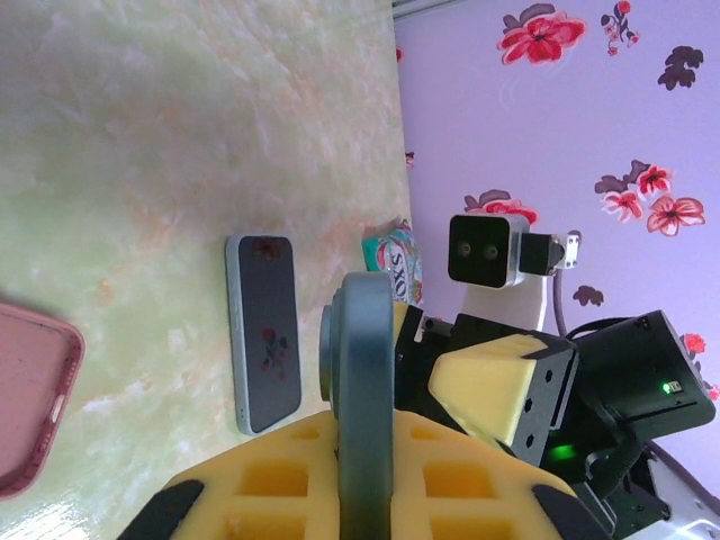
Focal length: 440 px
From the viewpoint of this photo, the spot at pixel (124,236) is 24.5 centimeters away.
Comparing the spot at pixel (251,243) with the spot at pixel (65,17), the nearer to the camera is the spot at pixel (65,17).
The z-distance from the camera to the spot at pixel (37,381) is 19.8 centimeters.
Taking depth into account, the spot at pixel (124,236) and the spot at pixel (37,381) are 8.5 centimeters apart.
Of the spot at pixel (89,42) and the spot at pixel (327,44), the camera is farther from the spot at pixel (327,44).
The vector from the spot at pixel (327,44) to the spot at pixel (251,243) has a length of 28.7 centimeters.
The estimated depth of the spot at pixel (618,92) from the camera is 62.3 centimeters.
